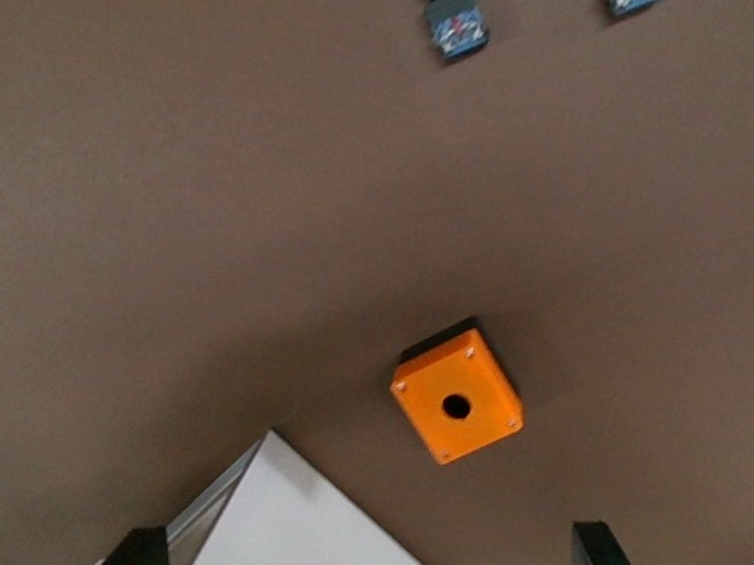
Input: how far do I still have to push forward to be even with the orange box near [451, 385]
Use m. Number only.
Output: 0.340
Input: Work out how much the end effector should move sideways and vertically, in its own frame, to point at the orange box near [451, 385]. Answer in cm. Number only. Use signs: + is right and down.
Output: [3.9, 5.3]
